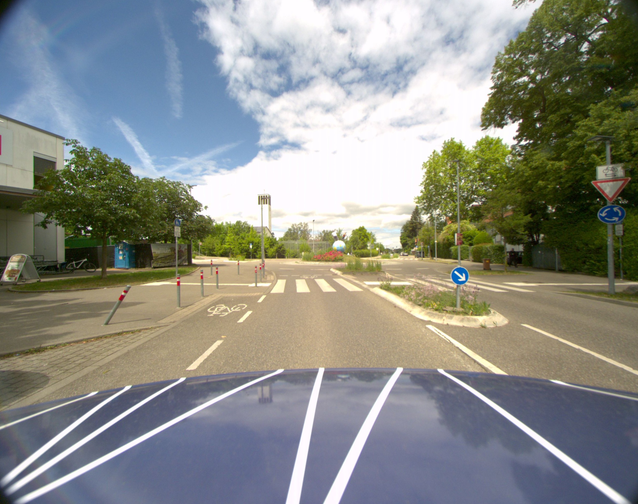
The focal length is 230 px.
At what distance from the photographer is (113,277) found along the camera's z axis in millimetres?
13828

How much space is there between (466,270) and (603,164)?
30.8ft

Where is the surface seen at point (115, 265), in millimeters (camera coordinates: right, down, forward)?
(-16275, 1113, 18744)

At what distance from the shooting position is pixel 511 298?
7.97 meters

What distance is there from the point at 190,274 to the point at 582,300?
18110 millimetres

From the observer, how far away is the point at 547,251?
17.2 meters

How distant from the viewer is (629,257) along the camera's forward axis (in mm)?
11118

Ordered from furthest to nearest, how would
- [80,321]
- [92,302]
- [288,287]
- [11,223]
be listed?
1. [11,223]
2. [288,287]
3. [92,302]
4. [80,321]

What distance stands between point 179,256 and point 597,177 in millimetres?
25177

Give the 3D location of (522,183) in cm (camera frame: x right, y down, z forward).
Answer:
(1400, -468, 1571)

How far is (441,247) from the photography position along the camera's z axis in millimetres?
47087

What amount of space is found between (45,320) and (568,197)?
90.6 ft

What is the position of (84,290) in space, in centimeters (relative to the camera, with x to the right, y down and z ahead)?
(-987, 161, 987)

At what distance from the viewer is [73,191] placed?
417 inches

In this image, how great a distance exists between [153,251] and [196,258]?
73.4 ft

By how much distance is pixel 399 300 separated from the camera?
691 centimetres

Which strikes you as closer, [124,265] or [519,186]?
[519,186]

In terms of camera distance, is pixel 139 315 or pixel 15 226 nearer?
pixel 139 315

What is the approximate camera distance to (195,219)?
23.2 metres

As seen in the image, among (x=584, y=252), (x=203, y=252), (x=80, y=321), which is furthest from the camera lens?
(x=203, y=252)

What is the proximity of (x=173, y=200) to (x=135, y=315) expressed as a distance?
50.3 ft

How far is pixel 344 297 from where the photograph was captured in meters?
8.10

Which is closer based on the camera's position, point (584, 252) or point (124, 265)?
point (584, 252)
